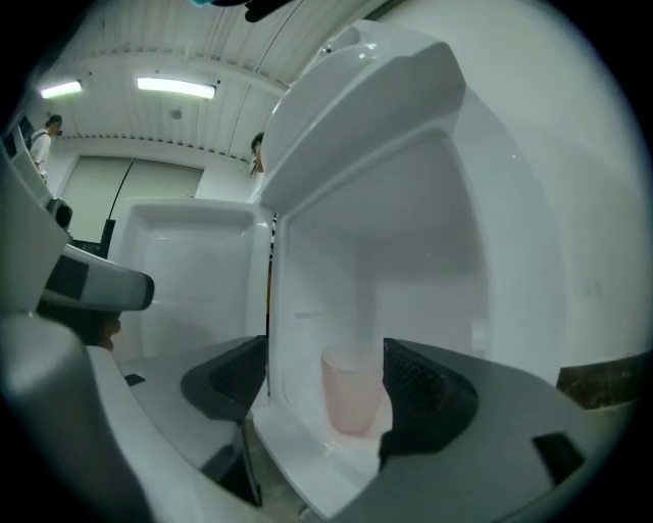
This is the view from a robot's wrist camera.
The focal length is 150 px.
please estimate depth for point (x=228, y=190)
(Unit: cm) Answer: 240.5
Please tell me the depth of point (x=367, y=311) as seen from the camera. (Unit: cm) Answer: 27.8
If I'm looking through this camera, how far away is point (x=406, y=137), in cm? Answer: 9.1
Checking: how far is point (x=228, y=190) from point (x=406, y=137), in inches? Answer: 126.4
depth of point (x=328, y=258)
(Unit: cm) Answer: 27.4
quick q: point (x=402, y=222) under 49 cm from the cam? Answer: Yes.
